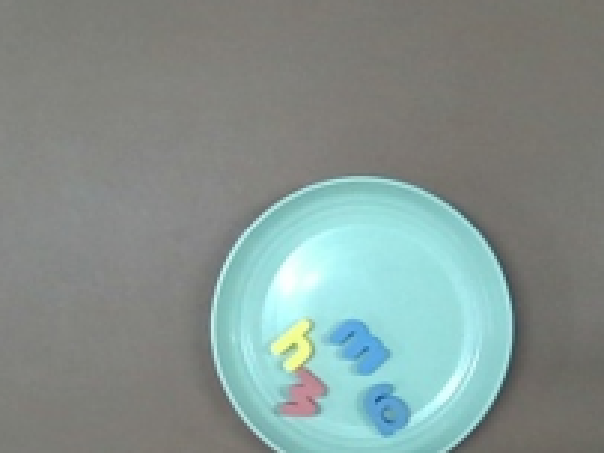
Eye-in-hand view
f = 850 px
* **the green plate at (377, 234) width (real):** 20.2 cm
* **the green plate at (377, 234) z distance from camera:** 57.6 cm
